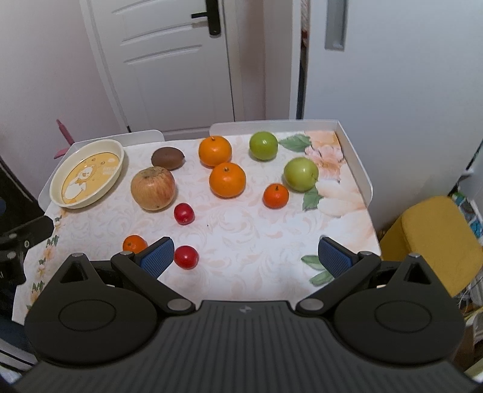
Operator: If the robot picked up the small orange at x=227, y=178, would it need to carry it left or right to reach the round cream bowl at x=113, y=146?
(A) right
(B) left
Robot: (B) left
Operator: Is the small orange at x=227, y=178 narrow enough for the jaws at an opening of 9.4 centimetres?
(A) Yes
(B) No
Robot: (A) Yes
